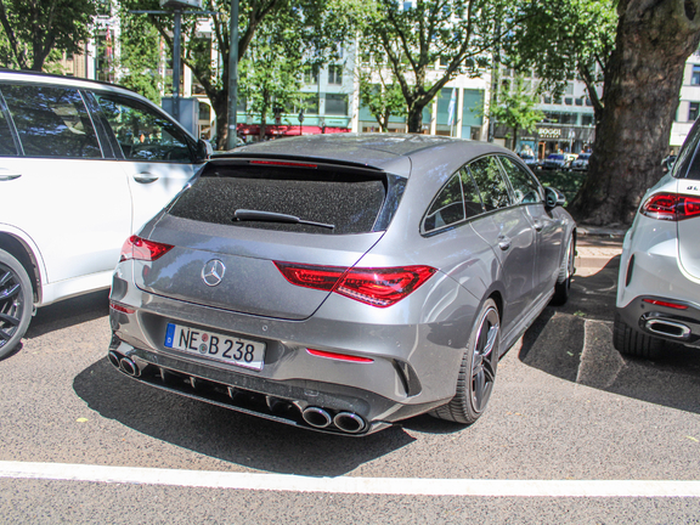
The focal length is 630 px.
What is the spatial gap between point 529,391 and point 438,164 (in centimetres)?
166

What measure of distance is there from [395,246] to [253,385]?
2.92 ft

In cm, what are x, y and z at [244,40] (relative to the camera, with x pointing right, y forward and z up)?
(-356, 2143, 751)

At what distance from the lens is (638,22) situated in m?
10.2

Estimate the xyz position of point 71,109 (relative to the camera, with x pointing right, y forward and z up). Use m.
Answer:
(-2.17, 4.94, 1.19)

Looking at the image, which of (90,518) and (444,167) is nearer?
(90,518)

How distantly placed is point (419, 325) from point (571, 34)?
24.4 meters

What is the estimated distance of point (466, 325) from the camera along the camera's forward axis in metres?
3.12

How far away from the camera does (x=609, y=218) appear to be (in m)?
11.4

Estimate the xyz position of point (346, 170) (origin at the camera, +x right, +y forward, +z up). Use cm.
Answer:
(-1, 308, 45)

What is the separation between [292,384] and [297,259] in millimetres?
551

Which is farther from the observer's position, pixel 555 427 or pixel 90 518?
pixel 555 427

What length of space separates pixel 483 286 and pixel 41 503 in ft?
7.43

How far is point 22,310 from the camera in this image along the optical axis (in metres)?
4.39

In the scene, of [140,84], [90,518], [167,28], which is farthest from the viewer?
[140,84]

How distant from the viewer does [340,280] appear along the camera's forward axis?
8.83 feet

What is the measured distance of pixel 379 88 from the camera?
53.2 m

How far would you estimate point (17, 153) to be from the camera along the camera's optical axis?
4.42 meters

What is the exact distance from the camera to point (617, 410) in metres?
3.83

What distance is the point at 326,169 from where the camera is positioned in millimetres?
3113

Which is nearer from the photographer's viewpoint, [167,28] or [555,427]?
[555,427]

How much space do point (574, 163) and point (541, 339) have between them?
5042cm

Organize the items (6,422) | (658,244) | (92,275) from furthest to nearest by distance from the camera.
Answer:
(92,275) > (658,244) > (6,422)
